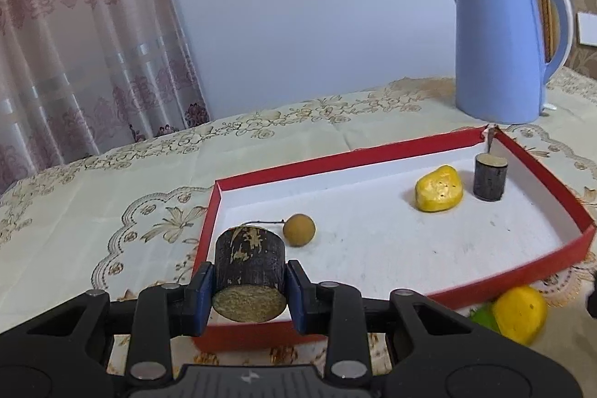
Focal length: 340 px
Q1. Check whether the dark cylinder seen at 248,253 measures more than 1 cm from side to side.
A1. Yes.

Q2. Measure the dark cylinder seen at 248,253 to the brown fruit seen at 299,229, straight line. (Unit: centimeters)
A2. 14.7 cm.

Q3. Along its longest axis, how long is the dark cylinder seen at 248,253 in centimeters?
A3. 4.0 cm.

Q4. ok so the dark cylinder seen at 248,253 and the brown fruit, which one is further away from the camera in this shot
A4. The brown fruit.

